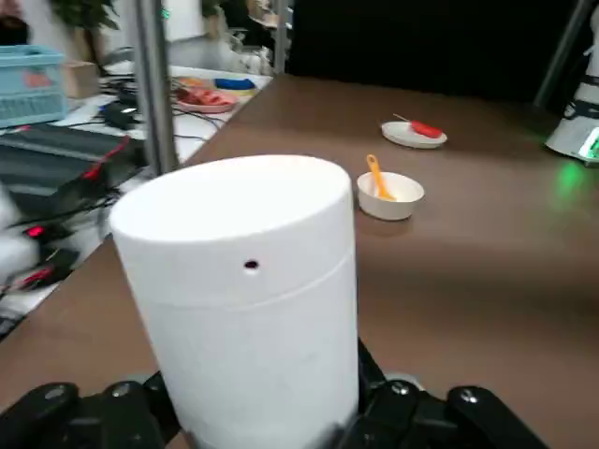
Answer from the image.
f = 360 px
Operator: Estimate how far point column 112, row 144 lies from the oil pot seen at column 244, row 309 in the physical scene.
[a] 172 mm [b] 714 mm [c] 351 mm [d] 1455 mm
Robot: [b]
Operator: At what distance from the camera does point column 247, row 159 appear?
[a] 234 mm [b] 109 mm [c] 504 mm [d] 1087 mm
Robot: [b]
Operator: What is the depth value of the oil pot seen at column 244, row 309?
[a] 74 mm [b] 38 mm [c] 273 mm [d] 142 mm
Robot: [a]
